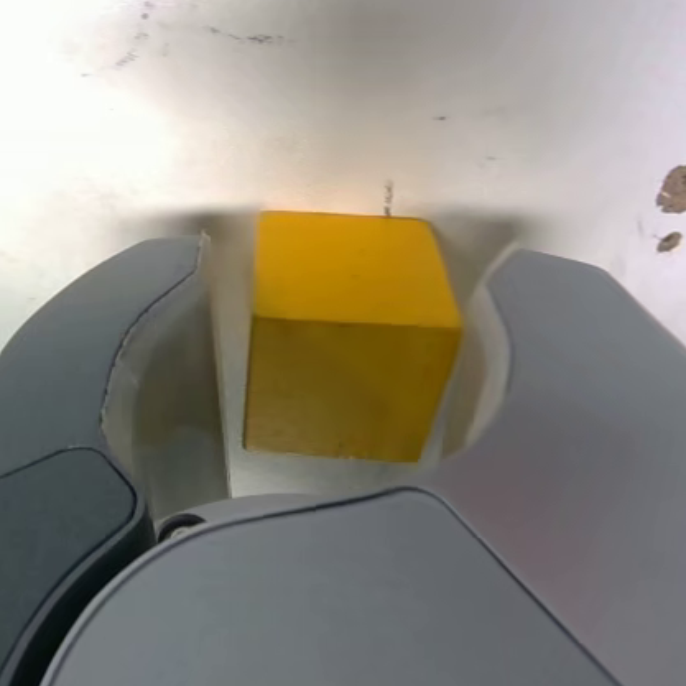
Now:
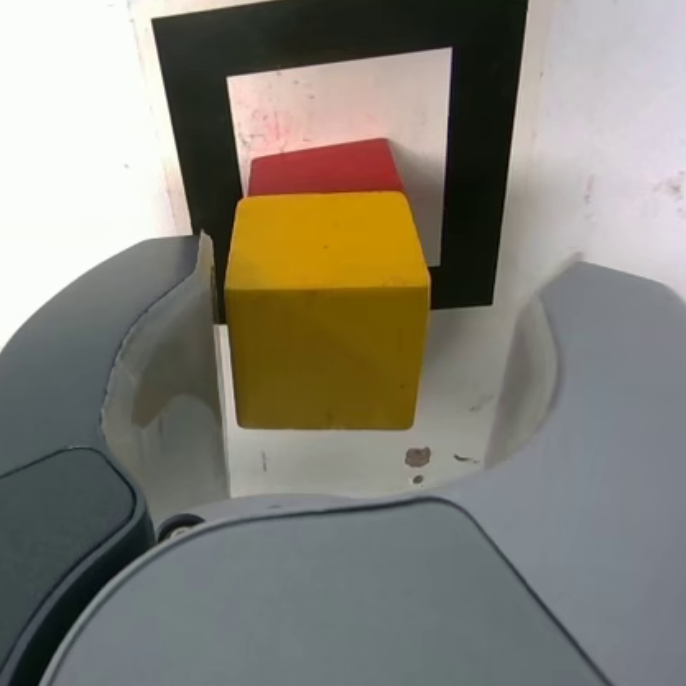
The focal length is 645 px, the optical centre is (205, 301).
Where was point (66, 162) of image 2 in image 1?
out of view
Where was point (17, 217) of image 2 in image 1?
out of view
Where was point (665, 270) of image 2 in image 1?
out of view
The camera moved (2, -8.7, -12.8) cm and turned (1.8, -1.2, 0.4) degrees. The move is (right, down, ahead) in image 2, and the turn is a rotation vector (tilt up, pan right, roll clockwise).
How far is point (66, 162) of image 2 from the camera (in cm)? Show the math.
Same point in image 1: out of view, so can't triangulate
Estimated depth ≈ 20.2 cm
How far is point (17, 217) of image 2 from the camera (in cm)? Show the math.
Same point in image 1: out of view, so can't triangulate
Estimated depth ≈ 21.6 cm
